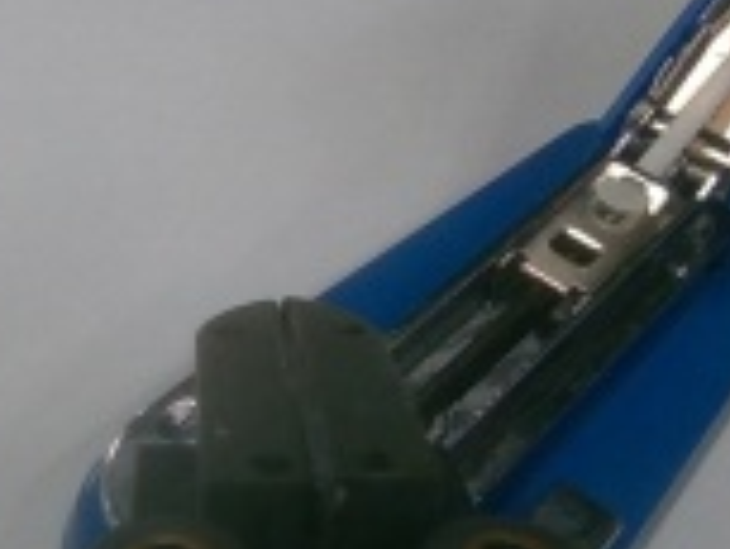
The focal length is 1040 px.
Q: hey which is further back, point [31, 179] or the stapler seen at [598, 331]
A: That's point [31, 179].
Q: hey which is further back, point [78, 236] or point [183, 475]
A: That's point [78, 236].
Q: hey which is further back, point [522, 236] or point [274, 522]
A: That's point [522, 236].
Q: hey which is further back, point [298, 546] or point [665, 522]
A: That's point [665, 522].
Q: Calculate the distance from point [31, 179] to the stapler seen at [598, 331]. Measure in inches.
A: It's about 4.0 in.
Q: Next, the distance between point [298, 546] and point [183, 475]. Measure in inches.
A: It's about 0.8 in.
